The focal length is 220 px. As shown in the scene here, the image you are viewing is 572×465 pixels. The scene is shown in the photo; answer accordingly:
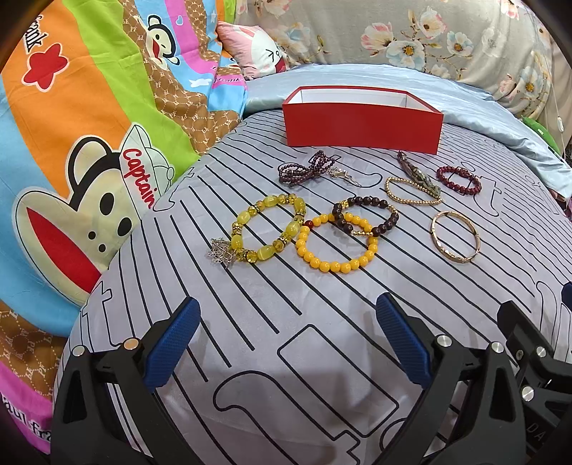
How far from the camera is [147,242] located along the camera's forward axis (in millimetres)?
196

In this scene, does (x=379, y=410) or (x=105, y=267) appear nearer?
(x=379, y=410)

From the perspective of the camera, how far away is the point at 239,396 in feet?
0.32

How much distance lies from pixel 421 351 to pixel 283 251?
0.13m

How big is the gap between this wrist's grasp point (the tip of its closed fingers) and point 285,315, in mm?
19

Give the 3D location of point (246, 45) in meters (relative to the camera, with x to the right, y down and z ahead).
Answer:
(-0.176, -0.819, 0.697)

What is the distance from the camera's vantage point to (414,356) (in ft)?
0.21

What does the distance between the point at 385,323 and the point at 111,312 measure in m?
0.21

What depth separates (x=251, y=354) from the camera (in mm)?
117

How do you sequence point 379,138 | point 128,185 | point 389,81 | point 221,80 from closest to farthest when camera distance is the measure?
point 128,185, point 379,138, point 221,80, point 389,81

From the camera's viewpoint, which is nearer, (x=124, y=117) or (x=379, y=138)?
(x=124, y=117)

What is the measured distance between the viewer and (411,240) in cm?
16.2

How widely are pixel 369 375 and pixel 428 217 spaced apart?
0.495 feet

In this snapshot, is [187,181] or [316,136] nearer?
[187,181]

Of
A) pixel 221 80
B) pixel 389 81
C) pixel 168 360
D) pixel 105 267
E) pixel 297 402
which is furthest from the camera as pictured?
pixel 389 81

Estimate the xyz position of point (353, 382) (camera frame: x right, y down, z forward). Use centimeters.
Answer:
(3.7, 8.4, 9.7)

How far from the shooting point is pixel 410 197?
7.81 inches

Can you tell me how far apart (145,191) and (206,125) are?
0.896 feet

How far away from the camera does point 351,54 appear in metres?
0.86

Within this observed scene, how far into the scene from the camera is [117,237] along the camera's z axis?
199 mm

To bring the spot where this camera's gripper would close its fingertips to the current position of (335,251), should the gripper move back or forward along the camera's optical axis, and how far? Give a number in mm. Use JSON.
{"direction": "forward", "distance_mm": 35}

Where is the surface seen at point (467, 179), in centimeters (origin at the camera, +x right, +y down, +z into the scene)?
(24.2, -7.1, 21.3)

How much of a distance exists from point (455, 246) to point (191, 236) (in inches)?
9.47

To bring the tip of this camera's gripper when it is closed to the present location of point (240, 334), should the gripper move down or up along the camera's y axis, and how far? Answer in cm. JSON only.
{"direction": "down", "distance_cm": 3.0}

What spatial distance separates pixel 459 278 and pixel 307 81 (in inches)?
26.71

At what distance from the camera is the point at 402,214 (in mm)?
184

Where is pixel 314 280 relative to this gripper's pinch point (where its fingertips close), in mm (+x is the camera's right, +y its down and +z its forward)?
(20, -1, 20)
